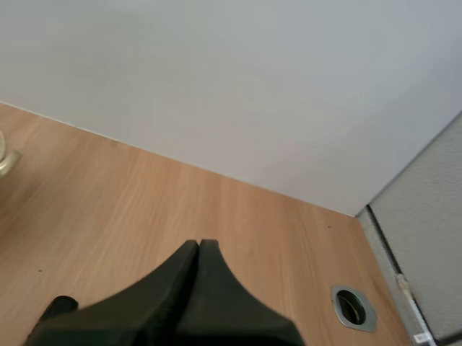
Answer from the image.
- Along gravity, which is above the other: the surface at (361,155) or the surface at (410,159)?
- Of the surface at (361,155) and the surface at (410,159), the surface at (410,159) is higher.
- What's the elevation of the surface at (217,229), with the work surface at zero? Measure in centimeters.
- The surface at (217,229) is 0.0 cm above the work surface.
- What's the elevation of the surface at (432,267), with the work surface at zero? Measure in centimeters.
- Measured up from the work surface, the surface at (432,267) is at 8.6 cm.
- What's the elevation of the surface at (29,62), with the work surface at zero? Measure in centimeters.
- Measured up from the work surface, the surface at (29,62) is at 9.3 cm.
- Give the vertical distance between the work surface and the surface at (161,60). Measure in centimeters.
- The surface at (161,60) is 17.4 cm above the work surface.
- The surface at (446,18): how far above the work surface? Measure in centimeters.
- The surface at (446,18) is 37.8 cm above the work surface.
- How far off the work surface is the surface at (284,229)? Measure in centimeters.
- Measured up from the work surface, the surface at (284,229) is at 0.0 cm.
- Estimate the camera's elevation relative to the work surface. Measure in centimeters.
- The camera is 34.8 cm above the work surface.
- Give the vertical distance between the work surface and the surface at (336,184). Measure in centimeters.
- Relative to the work surface, the height of the surface at (336,184) is 6.5 cm.
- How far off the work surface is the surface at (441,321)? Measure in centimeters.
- The surface at (441,321) is 5.0 cm above the work surface.
